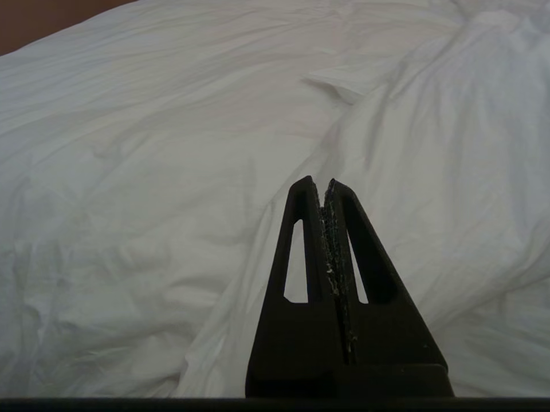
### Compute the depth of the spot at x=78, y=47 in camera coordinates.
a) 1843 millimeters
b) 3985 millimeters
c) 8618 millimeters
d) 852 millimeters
d

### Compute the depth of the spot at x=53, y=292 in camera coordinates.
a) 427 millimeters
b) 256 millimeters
a

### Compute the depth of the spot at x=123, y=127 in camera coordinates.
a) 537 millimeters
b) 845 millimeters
a

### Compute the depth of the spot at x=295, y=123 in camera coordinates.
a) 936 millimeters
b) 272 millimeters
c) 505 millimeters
c

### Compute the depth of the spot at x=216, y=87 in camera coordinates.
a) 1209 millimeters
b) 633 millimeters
b

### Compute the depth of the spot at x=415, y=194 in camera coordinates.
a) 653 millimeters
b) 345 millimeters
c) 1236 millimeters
b

